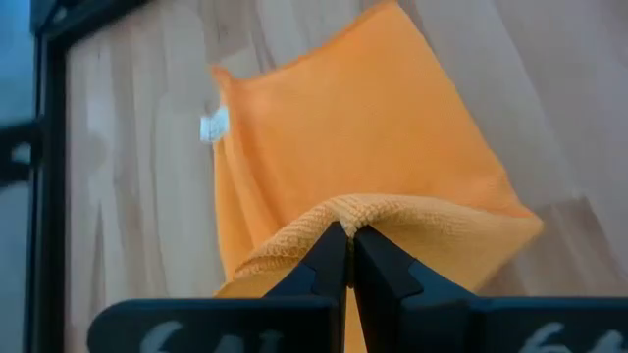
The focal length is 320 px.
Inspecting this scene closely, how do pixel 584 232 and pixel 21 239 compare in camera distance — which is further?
pixel 21 239

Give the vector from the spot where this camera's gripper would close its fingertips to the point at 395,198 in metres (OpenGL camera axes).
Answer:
(0.018, 0.012, -0.004)

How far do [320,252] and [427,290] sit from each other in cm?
2.8

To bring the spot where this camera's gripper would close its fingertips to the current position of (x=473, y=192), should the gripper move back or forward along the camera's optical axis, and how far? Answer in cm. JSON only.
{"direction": "forward", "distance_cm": 7.2}

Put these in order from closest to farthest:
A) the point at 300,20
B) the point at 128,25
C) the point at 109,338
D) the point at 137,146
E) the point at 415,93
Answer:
1. the point at 109,338
2. the point at 415,93
3. the point at 300,20
4. the point at 137,146
5. the point at 128,25

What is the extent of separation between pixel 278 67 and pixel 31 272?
0.28 meters

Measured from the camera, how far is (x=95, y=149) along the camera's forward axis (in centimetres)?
30.6

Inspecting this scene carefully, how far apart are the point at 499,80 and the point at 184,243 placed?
24.9 centimetres

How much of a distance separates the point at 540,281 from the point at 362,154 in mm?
122

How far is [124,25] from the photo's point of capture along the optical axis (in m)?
0.33

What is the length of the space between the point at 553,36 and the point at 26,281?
0.45 m

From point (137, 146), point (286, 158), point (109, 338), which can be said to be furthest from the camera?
point (137, 146)

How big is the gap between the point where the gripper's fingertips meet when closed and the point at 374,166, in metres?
0.11

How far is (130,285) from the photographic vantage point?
10.24 inches

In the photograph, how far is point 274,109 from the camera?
0.24 meters

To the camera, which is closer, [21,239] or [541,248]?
[541,248]

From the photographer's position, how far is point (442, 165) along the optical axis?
0.19m

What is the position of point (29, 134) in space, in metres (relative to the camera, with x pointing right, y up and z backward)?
(-0.280, 0.044, -0.307)

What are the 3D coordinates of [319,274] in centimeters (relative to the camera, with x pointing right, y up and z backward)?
(0.1, -2.0, -6.8)

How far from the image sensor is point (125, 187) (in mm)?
283

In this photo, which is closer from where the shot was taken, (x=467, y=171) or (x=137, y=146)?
(x=467, y=171)

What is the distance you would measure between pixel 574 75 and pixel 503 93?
0.120 ft

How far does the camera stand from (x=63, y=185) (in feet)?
1.02

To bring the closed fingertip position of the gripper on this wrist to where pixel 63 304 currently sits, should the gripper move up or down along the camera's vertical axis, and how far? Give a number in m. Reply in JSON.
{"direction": "down", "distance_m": 0.093}

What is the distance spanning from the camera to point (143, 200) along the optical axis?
0.894ft

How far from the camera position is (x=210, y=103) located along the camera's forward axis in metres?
0.27

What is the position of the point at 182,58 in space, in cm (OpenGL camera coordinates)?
(-12.4, 11.2, -29.0)
